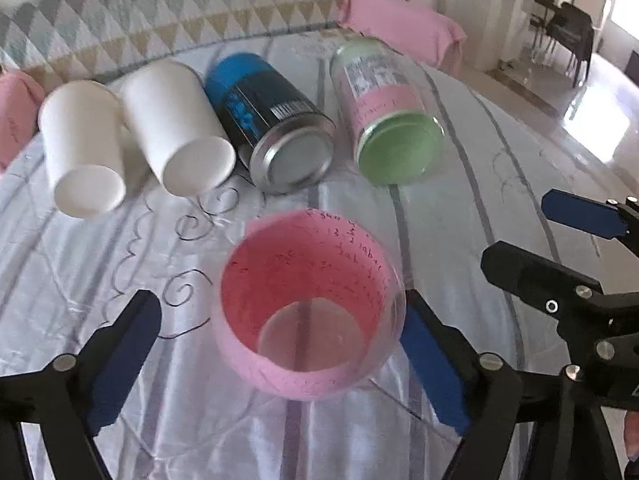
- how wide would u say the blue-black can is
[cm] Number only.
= 5.6
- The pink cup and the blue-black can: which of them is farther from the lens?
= blue-black can
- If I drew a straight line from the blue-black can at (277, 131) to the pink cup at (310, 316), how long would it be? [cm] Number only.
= 10.3
